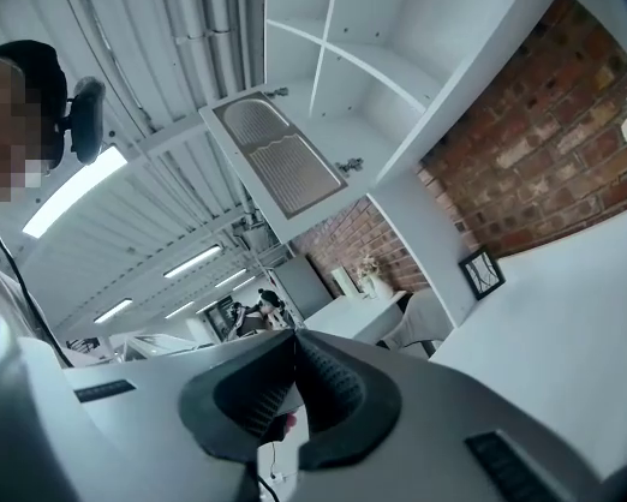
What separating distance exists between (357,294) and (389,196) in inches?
52.50

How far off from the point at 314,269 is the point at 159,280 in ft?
10.257

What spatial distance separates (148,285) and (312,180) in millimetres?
4079

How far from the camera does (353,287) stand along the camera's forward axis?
5.744ft

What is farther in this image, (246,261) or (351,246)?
(246,261)

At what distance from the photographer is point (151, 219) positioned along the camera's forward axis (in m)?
1.871

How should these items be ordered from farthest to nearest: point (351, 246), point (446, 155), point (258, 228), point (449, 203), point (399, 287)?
point (258, 228)
point (351, 246)
point (399, 287)
point (449, 203)
point (446, 155)

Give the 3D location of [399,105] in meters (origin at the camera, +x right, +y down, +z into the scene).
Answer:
(0.288, -0.465, 0.464)

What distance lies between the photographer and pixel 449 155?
0.494 meters

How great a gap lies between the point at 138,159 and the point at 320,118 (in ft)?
5.091

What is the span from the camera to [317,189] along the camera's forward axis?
48.4 cm

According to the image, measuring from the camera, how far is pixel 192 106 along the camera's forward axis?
3.669ft

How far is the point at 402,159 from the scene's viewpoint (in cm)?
40.4

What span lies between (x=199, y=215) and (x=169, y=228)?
51.7 centimetres

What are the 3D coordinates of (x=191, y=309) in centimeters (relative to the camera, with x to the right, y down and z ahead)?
(-279.2, 138.9, 359.1)

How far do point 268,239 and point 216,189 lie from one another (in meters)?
1.721

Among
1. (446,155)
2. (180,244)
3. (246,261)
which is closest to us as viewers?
(446,155)

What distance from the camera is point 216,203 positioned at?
102.76 inches

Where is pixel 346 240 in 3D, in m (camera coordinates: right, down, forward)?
(0.266, -0.081, 1.455)

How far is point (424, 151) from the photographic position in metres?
0.483

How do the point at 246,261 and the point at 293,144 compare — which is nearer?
the point at 293,144

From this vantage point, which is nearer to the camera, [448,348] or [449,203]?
[448,348]

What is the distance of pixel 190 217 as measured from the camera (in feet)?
7.967
